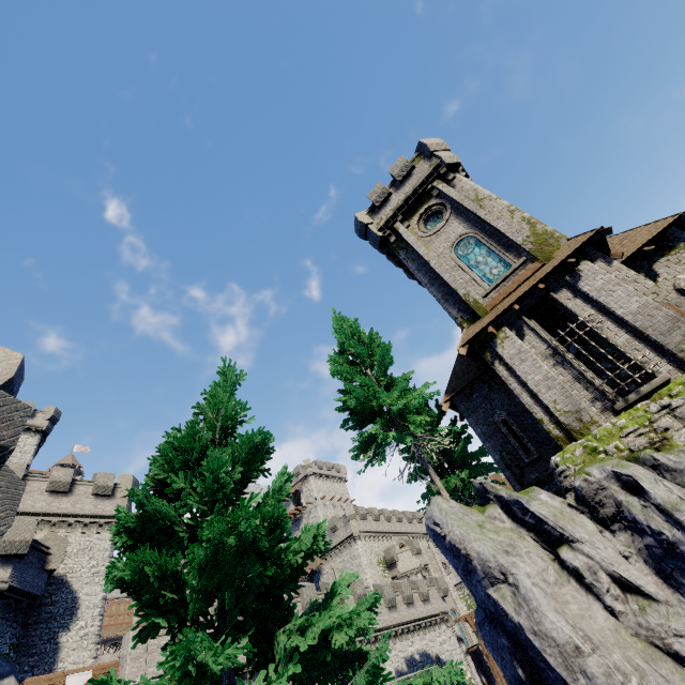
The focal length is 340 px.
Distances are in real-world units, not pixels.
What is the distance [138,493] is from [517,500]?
10.4 metres

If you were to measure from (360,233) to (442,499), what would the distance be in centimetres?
1857

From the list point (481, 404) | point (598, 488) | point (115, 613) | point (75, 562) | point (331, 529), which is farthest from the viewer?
point (115, 613)

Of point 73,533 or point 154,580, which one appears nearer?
point 154,580

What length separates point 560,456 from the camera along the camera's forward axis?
11.4 meters

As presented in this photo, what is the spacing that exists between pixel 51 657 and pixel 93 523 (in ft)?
26.1

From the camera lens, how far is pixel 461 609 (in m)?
45.7

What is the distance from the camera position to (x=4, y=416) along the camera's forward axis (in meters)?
7.39

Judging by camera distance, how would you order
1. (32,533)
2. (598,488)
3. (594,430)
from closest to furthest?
(598,488)
(594,430)
(32,533)

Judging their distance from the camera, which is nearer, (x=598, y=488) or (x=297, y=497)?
(x=598, y=488)

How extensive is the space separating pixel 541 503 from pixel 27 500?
32671mm

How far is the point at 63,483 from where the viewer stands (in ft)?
86.7

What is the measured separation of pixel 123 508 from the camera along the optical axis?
6035 mm

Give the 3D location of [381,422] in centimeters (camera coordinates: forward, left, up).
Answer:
(1567, -179, -365)

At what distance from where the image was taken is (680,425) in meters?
9.75

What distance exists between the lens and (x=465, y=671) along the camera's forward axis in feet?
111

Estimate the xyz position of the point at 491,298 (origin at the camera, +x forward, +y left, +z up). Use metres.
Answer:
(16.00, -6.97, 2.08)

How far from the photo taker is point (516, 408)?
16328 millimetres

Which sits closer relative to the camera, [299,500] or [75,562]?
[75,562]

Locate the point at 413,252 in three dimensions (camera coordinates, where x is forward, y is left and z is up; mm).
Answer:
(21156, -4397, 5587)

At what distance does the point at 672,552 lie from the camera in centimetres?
732

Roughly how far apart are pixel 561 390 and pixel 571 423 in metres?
1.21

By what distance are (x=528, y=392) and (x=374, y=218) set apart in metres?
16.0
